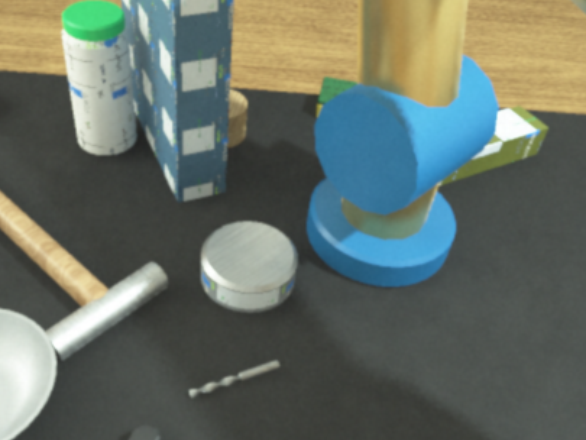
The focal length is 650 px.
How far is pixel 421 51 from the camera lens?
0.48 m

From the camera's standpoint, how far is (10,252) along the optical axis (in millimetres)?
585

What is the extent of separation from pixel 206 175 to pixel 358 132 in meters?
0.19

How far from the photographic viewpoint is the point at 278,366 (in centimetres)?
52.7

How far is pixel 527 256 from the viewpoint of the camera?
65.4 cm

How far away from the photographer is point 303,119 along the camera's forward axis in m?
0.78

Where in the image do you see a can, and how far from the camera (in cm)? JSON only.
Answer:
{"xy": [248, 267], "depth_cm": 55.8}

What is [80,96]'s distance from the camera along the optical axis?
0.64 m

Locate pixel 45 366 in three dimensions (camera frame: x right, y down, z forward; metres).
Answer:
(-0.187, 0.111, 0.482)

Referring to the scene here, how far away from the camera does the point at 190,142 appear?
0.61 metres

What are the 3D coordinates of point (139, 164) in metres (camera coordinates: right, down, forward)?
(-0.164, -0.060, 0.692)

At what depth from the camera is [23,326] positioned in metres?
0.50
